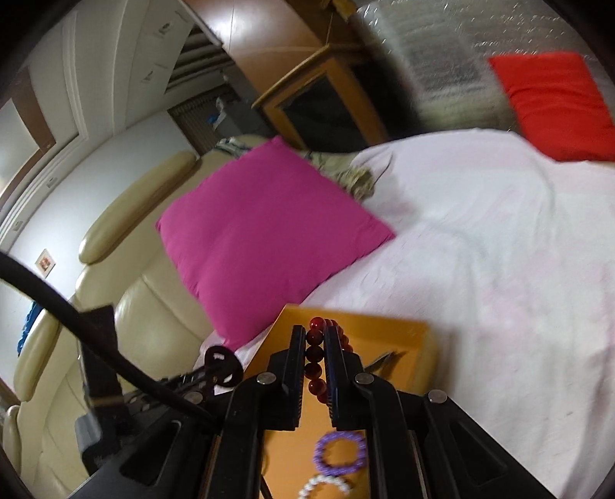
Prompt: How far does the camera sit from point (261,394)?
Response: It's about 6.5 centimeters away.

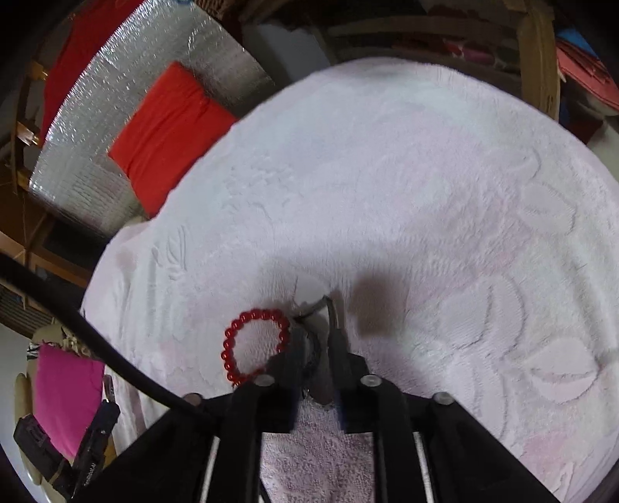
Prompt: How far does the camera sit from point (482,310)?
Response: It's about 10.2 centimeters away.

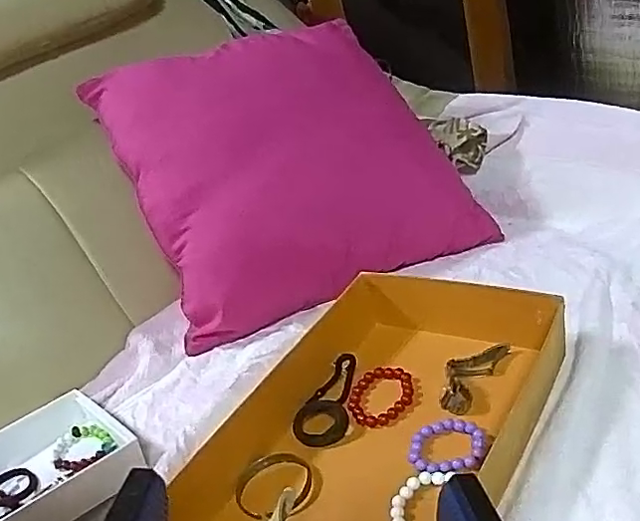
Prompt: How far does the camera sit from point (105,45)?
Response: It's about 84.2 centimeters away.

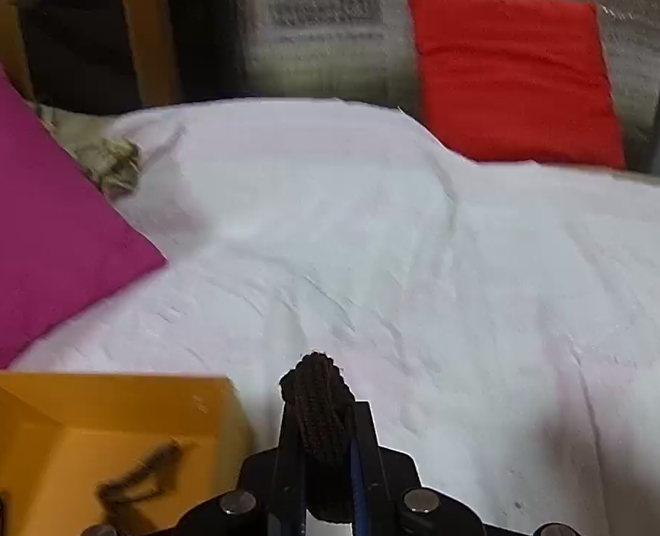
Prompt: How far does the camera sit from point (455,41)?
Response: It's about 75.4 centimeters away.

